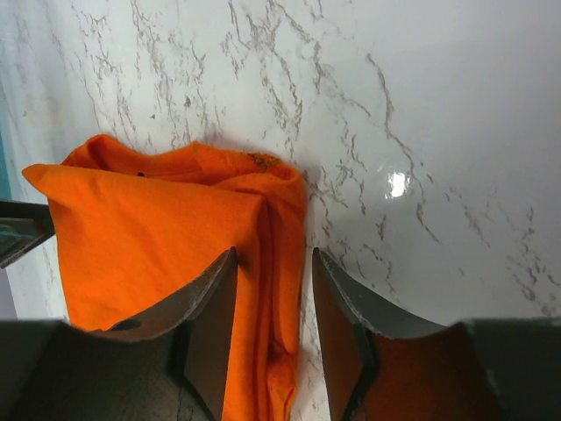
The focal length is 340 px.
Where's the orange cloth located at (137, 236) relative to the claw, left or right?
left
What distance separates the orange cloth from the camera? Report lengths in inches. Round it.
8
